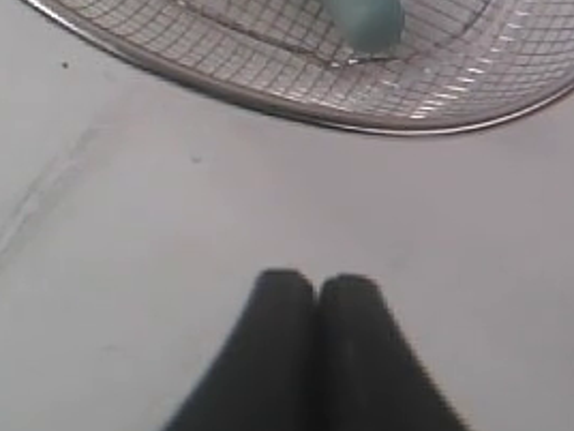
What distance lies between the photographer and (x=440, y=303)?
381 mm

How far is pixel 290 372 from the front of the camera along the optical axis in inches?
3.75

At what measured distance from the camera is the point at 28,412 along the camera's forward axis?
1.208 ft

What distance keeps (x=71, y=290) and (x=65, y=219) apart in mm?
25

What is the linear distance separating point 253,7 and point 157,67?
8.7 centimetres

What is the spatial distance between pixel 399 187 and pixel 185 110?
0.085m

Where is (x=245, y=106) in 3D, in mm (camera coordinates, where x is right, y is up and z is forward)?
(-13, 33, 324)

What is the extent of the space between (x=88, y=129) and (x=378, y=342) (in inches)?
11.96

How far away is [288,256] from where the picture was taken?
1.255ft

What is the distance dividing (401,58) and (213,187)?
0.086 m

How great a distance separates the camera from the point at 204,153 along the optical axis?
390 millimetres

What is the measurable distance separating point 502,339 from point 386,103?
3.72 inches

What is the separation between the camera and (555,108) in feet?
1.305

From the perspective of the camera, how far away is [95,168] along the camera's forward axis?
0.387 metres

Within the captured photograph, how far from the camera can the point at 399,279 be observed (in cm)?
38.2

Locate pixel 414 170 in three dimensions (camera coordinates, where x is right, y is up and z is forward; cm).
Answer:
(4.7, 1.7, 39.1)

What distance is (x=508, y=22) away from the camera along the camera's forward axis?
399mm

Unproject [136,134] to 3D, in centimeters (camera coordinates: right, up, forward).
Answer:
(-5.6, 3.0, 39.1)
